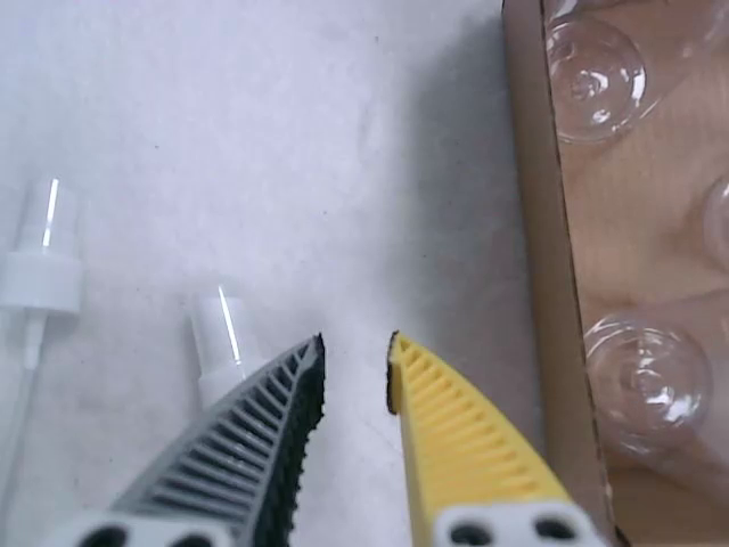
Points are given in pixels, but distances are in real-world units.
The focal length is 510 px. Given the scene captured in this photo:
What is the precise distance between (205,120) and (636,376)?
0.162 metres

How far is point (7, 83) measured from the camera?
191 mm

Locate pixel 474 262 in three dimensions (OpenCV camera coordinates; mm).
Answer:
(35, -4, 164)

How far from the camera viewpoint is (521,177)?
0.531 ft

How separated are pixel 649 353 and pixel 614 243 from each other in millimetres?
34

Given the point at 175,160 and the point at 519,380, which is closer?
the point at 519,380

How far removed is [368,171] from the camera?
6.78 inches

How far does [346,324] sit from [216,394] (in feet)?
0.145

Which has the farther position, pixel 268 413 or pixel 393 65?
pixel 393 65

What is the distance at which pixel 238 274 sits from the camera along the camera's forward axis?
17.0cm

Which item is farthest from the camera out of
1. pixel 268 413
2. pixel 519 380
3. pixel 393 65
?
pixel 393 65

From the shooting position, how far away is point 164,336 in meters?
0.168

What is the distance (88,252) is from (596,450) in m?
0.164

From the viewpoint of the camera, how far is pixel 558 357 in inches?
5.03

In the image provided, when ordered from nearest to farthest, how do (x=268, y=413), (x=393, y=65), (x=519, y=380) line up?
(x=268, y=413) < (x=519, y=380) < (x=393, y=65)

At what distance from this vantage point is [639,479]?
14.4cm

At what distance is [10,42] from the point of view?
0.194m

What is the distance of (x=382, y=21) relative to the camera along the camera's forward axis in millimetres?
182

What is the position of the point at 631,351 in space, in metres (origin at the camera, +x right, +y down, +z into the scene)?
(0.079, 0.023, 0.153)

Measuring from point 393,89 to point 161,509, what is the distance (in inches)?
5.74

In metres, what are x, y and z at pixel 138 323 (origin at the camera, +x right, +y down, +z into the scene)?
(-0.075, 0.016, 0.170)

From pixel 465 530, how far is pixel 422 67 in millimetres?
149
